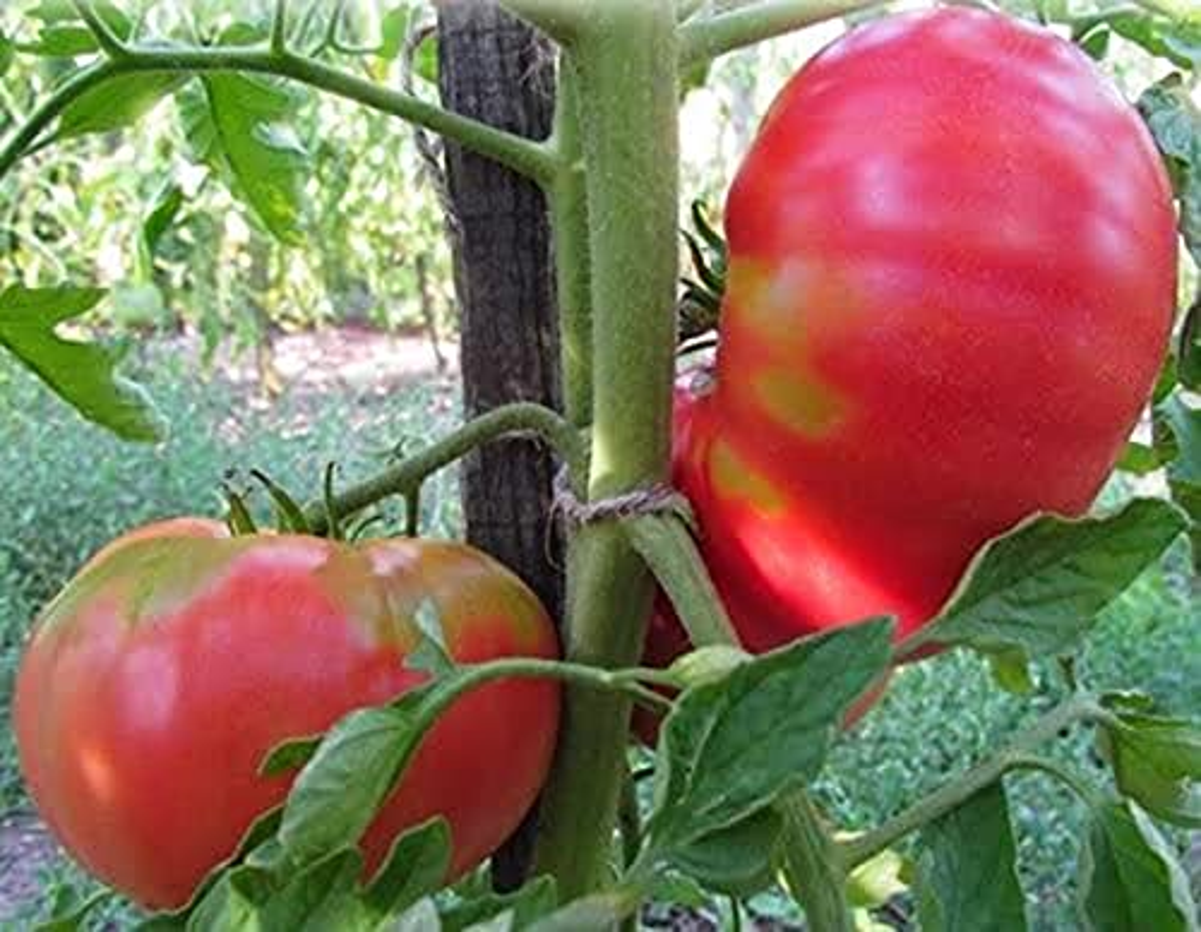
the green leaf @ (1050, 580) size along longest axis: 5.4 cm
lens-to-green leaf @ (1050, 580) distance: 54.7 cm
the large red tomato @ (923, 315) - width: 8.4 cm
